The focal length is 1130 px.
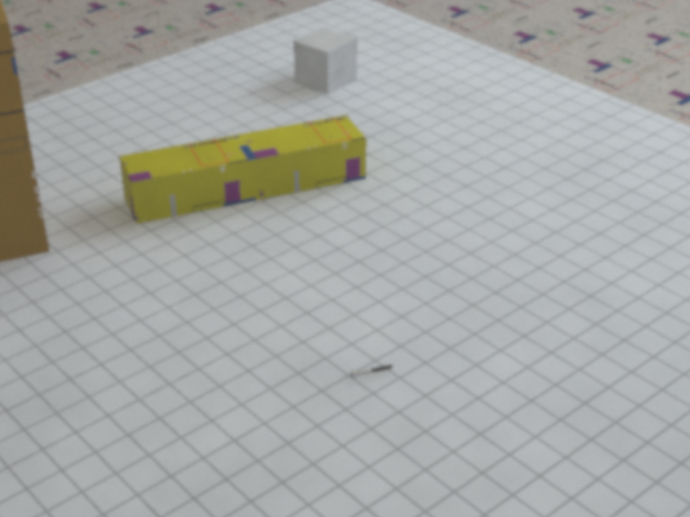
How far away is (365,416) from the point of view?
2.221 feet

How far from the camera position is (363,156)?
898 mm

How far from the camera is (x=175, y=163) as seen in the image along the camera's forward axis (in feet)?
2.81

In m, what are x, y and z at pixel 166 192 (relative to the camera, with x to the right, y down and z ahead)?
(-0.135, -0.050, 0.849)

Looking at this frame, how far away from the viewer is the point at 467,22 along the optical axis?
2882 mm

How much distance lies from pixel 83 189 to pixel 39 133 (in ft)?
0.37

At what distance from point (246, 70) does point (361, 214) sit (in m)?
0.28

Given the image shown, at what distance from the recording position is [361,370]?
0.71 metres

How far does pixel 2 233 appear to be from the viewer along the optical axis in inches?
31.48

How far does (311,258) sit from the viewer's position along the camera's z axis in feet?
2.68

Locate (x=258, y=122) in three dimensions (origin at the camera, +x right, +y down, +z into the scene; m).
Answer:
(-0.076, -0.120, 0.994)

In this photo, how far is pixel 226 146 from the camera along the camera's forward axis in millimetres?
878

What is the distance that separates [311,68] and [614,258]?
0.36 metres
